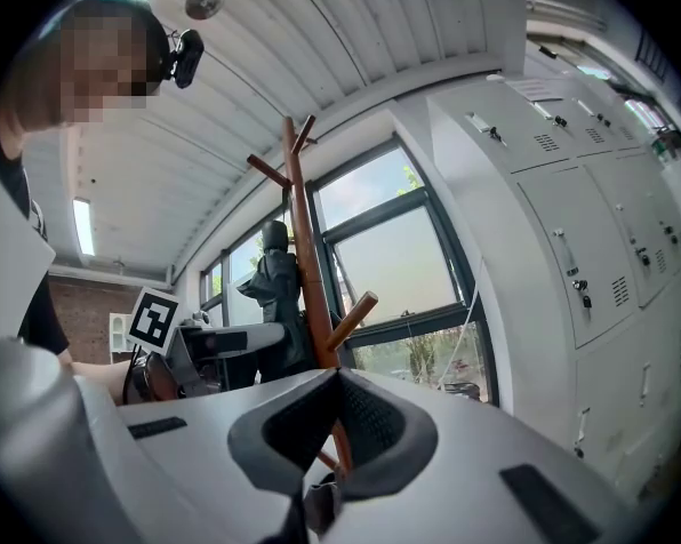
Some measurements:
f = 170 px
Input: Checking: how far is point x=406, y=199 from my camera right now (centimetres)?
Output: 114.0 centimetres.
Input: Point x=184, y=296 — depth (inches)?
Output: 90.5 inches.
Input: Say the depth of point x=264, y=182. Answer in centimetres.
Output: 155.0 centimetres.
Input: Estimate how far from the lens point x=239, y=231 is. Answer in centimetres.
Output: 201.8 centimetres.
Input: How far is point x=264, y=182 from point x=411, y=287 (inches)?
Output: 65.6 inches.
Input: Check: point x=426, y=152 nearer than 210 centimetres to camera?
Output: Yes.
